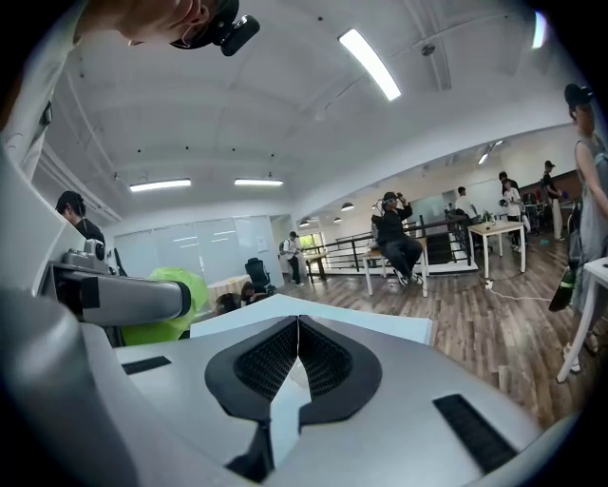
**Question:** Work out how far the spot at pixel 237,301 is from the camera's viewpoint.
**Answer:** 3.00 meters

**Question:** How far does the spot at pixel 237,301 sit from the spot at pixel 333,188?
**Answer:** 3.48 meters

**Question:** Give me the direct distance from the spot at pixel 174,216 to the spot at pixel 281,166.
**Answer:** 2.92 meters

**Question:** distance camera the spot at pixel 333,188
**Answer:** 3.34 meters

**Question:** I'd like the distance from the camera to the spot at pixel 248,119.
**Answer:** 1.99 meters

